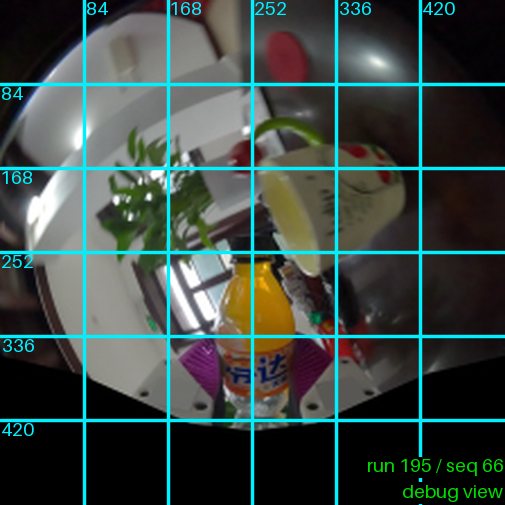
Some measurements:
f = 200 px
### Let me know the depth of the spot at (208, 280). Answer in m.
3.86 metres.

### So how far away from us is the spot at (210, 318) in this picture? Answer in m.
3.85 metres.

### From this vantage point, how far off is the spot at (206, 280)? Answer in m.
3.86 metres.

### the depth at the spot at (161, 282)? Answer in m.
3.82 metres.

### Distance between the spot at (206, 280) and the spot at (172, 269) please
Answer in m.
0.76 metres.

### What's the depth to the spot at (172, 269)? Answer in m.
3.83 metres.

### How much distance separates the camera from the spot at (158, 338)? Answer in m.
3.50 metres.

